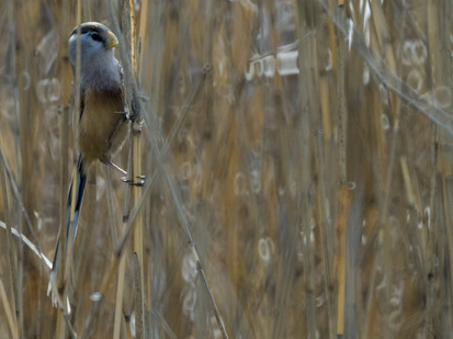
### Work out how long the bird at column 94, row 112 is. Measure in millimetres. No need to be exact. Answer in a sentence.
The longest side of the bird at column 94, row 112 is approximately 170 millimetres.

